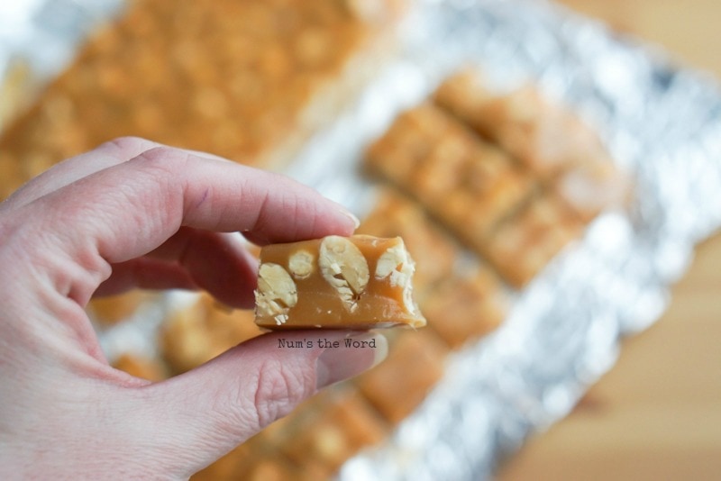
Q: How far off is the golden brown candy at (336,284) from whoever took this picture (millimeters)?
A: About 191 millimeters from the camera.
